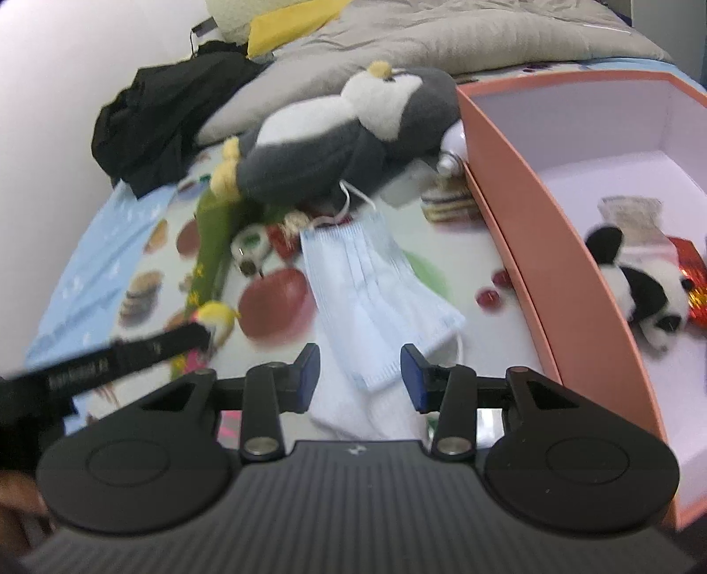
Q1. I want to know how far pixel [214, 181] is from the camera.
A1. ~34.2 centimeters.

Q2. From the camera, how far is pixel [623, 167]?
A2. ~28.5 centimeters.

Q3. Work out how far pixel [494, 235] is from the camera's viewpoint.
A3. ~27.6 centimeters.

